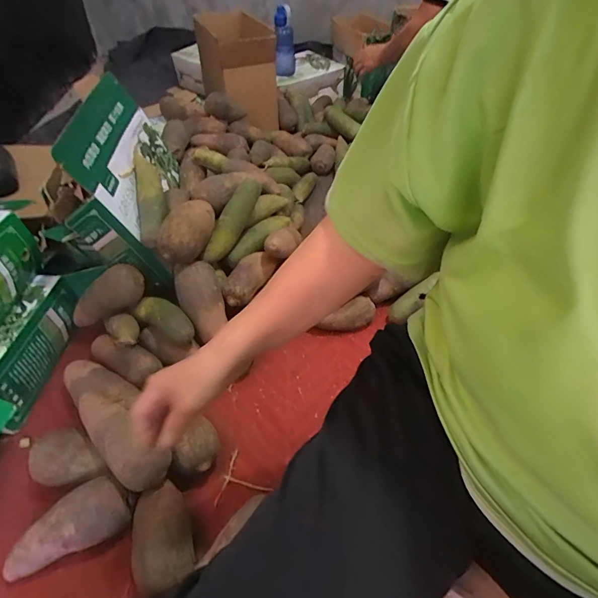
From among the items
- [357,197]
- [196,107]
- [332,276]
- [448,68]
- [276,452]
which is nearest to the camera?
[448,68]

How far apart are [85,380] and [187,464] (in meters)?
0.264

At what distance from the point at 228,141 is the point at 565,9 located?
3.781ft

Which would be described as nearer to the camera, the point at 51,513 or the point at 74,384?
the point at 51,513

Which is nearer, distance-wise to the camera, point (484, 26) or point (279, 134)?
point (484, 26)

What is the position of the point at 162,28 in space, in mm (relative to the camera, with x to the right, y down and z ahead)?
(-654, -1299, 1869)

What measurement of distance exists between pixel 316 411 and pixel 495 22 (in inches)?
24.90

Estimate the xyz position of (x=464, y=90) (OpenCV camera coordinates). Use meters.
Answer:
(0.088, -0.111, 0.206)

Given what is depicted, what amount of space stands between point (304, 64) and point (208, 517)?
1.702 metres

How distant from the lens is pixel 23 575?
1.737 feet

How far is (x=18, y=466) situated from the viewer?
647 mm

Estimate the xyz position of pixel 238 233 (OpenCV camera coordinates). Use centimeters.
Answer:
(-12.9, -14.0, 82.8)

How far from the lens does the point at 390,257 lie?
1.098 feet

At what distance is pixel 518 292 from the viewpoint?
0.680 ft

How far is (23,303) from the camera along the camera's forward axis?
28.61 inches

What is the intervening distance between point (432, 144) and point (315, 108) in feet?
5.319

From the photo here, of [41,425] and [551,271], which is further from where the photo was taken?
[41,425]

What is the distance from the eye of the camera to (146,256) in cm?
79.2

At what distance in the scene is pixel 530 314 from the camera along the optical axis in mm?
200

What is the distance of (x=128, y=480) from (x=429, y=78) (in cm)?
58.6

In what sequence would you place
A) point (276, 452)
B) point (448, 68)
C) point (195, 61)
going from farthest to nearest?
point (195, 61)
point (276, 452)
point (448, 68)

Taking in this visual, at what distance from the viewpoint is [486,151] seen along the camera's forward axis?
0.217 meters

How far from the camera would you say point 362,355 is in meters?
0.797
